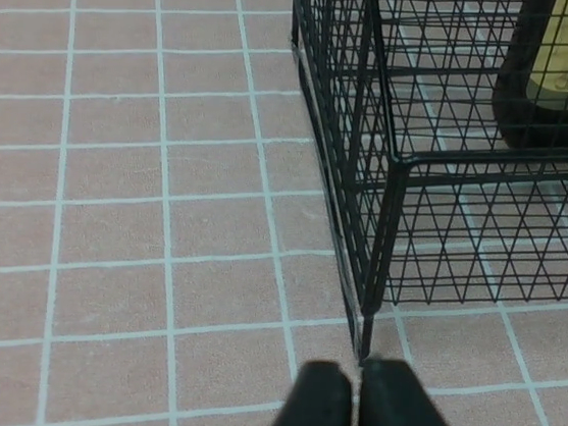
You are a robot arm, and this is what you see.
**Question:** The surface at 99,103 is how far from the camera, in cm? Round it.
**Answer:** 48 cm

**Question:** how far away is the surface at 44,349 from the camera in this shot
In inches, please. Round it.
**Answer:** 15 in

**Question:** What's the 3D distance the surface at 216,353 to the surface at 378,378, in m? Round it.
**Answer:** 0.27 m

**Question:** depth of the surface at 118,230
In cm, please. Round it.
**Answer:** 42 cm

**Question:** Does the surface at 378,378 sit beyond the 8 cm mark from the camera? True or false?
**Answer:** true

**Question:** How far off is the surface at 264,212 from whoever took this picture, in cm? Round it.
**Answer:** 43 cm

